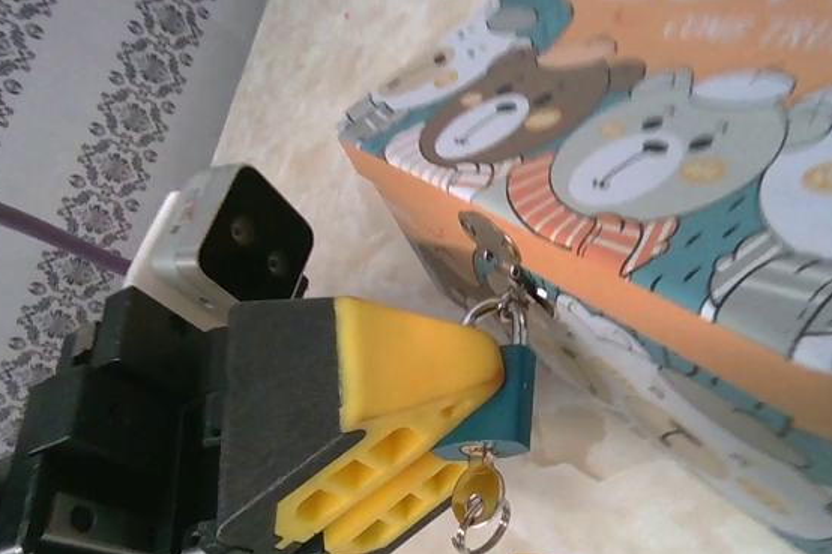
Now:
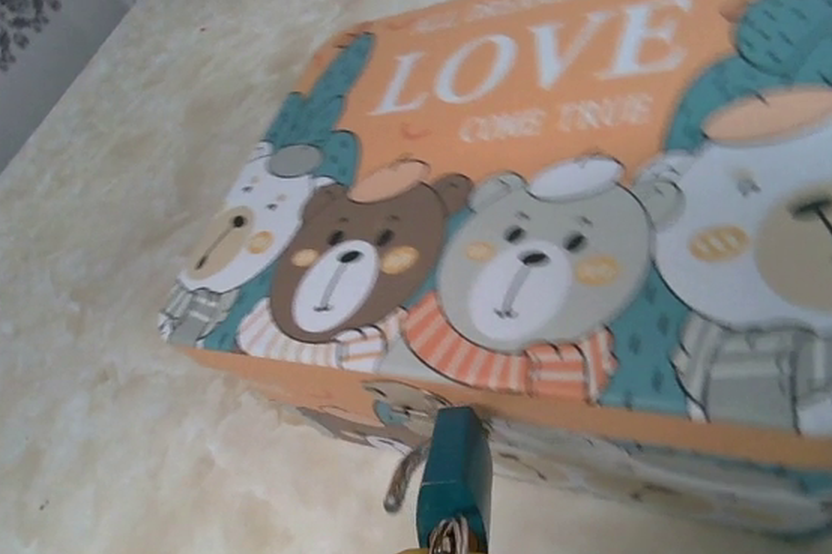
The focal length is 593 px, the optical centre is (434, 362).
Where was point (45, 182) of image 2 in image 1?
hidden
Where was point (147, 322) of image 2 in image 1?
hidden
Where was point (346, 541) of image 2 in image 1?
out of view
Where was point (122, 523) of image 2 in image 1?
hidden
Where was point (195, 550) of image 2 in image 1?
out of view
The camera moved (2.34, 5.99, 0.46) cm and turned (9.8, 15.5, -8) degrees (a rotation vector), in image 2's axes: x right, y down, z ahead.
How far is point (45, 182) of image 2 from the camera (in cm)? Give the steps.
In image 1: hidden, so can't triangulate
Depth ≈ 49.0 cm
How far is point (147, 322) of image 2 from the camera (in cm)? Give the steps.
In image 1: hidden, so can't triangulate
Depth ≈ 31.0 cm
